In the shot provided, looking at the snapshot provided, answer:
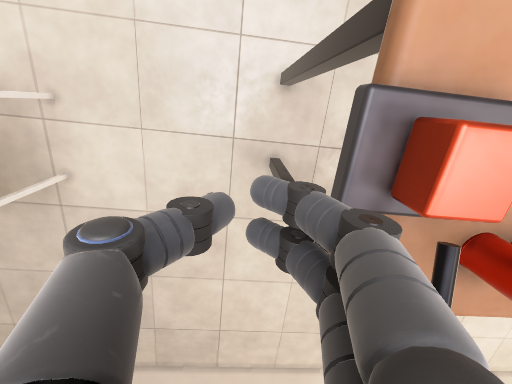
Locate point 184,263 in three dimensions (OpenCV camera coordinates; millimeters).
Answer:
(-373, 373, 1207)

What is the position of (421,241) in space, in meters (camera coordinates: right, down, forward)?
(0.203, 0.061, 0.284)

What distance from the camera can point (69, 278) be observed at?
0.213ft

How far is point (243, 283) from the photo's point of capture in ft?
4.180

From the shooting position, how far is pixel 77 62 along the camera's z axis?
86.4 cm

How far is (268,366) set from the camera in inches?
60.27

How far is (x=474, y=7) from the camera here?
200 millimetres

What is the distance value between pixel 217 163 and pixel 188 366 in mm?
1357

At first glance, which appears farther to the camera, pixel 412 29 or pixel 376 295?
pixel 412 29

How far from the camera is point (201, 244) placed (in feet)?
0.399

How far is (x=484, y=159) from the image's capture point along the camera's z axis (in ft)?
0.546

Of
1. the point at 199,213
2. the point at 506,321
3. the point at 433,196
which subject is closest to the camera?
the point at 199,213

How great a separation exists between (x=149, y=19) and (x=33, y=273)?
1.325 m

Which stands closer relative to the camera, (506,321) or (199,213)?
(199,213)

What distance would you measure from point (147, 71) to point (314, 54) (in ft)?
2.276

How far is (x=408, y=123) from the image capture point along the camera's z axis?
0.204 meters

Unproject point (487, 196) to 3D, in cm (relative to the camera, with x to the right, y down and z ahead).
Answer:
(17.7, 0.3, 17.7)

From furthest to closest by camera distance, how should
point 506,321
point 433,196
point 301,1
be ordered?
point 506,321, point 301,1, point 433,196

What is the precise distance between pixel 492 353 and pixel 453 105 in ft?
7.737

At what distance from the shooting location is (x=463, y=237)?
286mm

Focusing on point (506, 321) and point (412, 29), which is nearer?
point (412, 29)

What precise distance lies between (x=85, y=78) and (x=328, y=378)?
116.3 cm

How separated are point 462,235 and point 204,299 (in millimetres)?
1276
